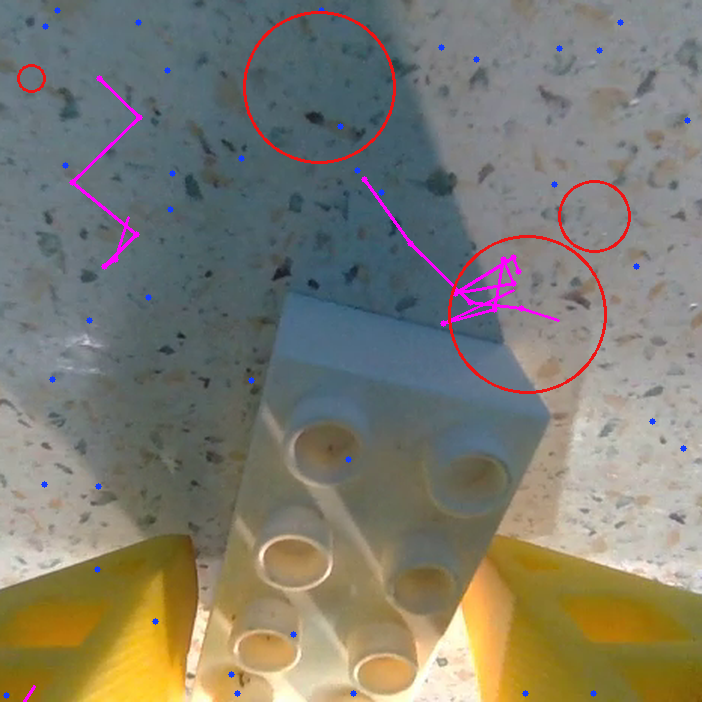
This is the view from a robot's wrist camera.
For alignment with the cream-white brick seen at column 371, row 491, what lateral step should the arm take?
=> 0.5 centimeters to the right
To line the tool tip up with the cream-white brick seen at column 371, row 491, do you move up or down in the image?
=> up
